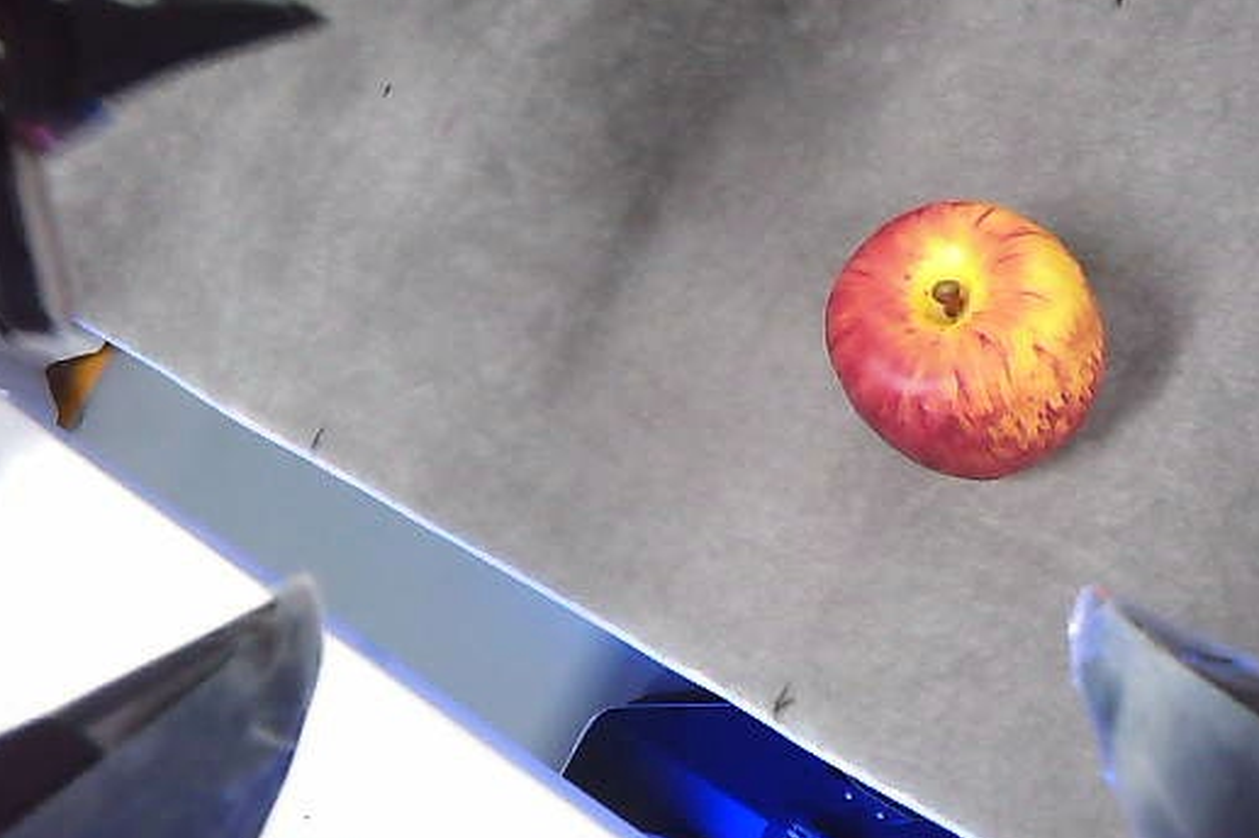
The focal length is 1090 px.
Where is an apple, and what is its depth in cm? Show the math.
Location: (967, 337)
Endpoints: (877, 229), (1058, 446)
Apparent size = sqrt((1058 - 877)^2 + (446 - 229)^2) = 283 px
True size ≈ 7.4 cm
Distance = focal length * true size / apparent size = 1090 * 7.4 / 283 = 28.5 cm
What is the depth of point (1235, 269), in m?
0.315
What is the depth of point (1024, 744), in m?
0.299
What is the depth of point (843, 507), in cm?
34.0
